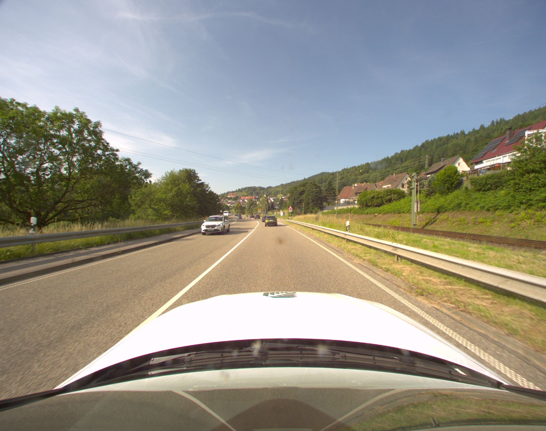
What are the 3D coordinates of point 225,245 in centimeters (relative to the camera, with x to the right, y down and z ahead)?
(-268, 161, 1071)

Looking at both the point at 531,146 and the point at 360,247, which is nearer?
the point at 360,247

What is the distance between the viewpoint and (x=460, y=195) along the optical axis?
96.9ft

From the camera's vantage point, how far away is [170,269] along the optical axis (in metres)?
5.92

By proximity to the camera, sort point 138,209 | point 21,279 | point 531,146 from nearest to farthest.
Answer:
point 21,279, point 531,146, point 138,209

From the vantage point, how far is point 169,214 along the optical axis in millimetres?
30062

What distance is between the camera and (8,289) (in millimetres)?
4472

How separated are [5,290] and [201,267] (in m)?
4.03

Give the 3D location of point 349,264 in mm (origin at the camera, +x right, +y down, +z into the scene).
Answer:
(2217, 1490, 6196)

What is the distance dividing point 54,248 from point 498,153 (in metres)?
58.9

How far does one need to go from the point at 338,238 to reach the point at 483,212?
24.2 m

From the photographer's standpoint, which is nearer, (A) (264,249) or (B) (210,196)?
(A) (264,249)

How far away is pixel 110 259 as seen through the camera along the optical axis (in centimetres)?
759

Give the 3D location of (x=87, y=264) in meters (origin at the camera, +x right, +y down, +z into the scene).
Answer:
(-6.40, 1.68, 6.92)

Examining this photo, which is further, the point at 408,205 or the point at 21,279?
the point at 408,205

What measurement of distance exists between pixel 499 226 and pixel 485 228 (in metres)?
1.04

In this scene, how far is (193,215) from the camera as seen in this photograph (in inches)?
1257

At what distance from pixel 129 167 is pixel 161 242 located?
40.5 feet

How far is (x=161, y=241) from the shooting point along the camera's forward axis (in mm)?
12237

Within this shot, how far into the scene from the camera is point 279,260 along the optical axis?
269 inches

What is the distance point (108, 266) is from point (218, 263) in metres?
3.55

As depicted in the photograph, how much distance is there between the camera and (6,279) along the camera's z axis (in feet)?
16.4

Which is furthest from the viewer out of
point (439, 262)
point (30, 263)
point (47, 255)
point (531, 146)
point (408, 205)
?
point (408, 205)
